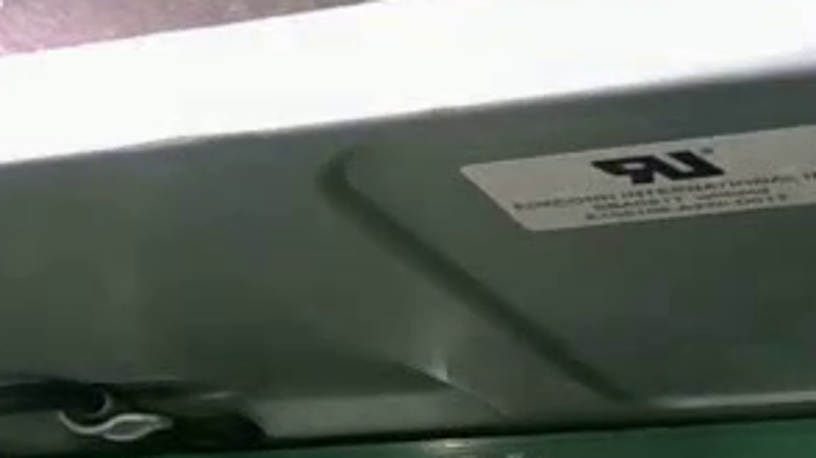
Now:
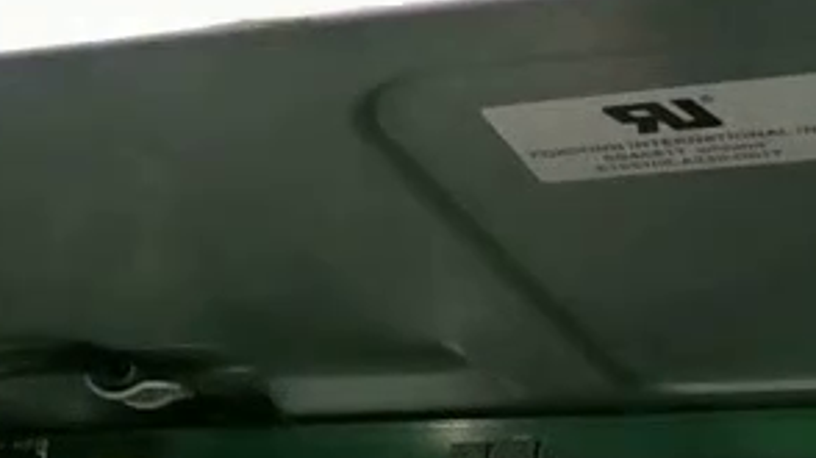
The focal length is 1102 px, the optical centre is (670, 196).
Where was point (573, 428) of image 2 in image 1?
[568, 446]
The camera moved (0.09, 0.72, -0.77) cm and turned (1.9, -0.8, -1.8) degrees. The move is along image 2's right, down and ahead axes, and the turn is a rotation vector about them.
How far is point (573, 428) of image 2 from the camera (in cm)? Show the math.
Match in image 1: (568, 446)
Lens distortion: small
With the camera's turn undone = (568, 446) rotated by (-1.9, 0.8, 1.8) degrees = (574, 481)
Disparity in y = 481 - 428 = 53 px
Pixels from centre = 481 - 196 = 285 px
Depth = (focal length * move down - pixels from centre * move ahead) / disparity = (1102 * 0.72 - 285 * (-0.77)) / 53 = (793.44 - (-219.45)) / 53 = 1012.89 / 53 = 19.1 cm
